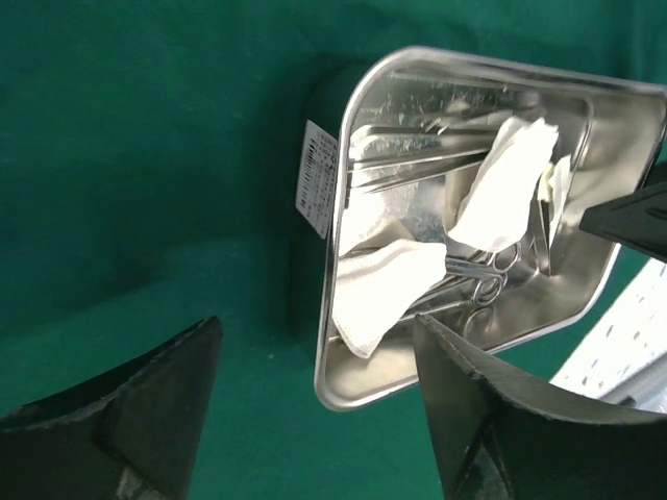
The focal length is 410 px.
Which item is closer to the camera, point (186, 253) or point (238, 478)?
point (186, 253)

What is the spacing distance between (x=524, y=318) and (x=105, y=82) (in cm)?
27.4

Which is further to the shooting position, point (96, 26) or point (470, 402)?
point (96, 26)

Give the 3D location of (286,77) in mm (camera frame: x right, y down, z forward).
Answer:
(-21, -69, 159)

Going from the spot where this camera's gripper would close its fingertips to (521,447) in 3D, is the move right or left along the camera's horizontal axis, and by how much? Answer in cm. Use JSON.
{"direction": "right", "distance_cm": 3.8}

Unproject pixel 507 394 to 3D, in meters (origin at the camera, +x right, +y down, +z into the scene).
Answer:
(0.032, 0.027, 0.078)

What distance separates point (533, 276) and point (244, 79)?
26.5 centimetres

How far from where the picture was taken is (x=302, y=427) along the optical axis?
0.250m

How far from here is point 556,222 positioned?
0.296m

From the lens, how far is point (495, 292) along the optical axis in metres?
0.299

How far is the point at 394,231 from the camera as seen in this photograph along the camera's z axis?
8.83 inches

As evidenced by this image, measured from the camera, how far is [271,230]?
0.601ft

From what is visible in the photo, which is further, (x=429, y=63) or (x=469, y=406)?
(x=429, y=63)

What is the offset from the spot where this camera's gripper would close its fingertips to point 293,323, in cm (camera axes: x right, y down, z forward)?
(-1.5, 1.1, 5.7)

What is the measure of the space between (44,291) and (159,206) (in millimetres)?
50

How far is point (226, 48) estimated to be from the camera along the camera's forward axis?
0.144 meters

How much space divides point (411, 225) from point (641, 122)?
169mm

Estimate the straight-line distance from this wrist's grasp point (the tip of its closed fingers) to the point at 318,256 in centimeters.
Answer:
2.7

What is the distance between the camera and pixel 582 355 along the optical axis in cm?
45.2

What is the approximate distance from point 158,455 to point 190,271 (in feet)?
0.291

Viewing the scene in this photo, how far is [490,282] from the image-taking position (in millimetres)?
292

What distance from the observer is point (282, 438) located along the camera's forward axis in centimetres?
24.4

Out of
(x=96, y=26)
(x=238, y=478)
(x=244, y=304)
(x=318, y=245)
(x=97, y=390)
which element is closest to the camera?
(x=97, y=390)

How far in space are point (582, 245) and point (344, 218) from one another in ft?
0.657

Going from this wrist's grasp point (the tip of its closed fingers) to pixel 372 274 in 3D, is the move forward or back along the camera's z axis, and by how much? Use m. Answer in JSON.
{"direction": "forward", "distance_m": 0.068}

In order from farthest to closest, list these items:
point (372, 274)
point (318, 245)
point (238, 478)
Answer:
point (238, 478) → point (372, 274) → point (318, 245)

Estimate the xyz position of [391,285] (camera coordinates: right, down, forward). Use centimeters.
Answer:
(2.8, 1.8, 22.1)
